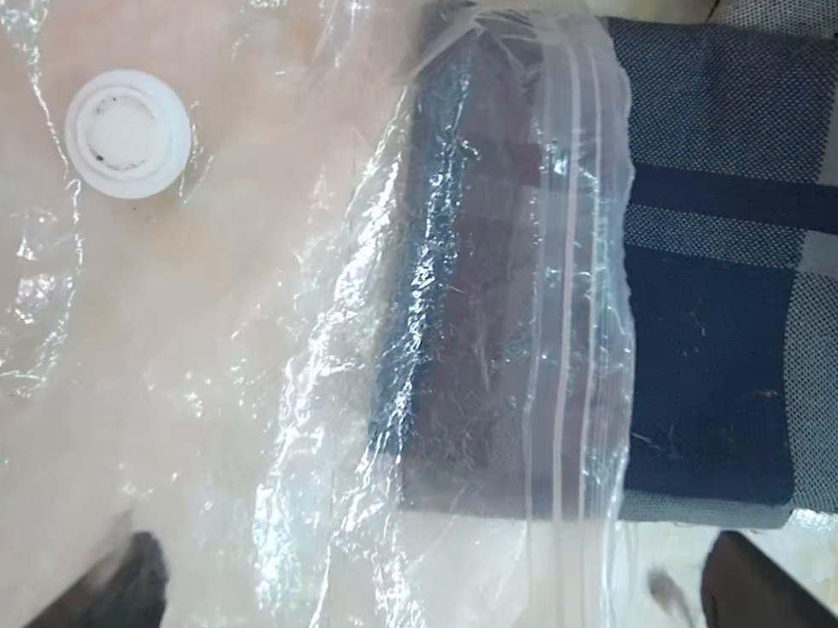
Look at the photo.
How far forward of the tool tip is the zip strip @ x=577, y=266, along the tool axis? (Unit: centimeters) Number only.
10.4
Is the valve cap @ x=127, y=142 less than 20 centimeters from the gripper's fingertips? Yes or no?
No
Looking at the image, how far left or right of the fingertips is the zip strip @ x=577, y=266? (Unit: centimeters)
right: 4.6
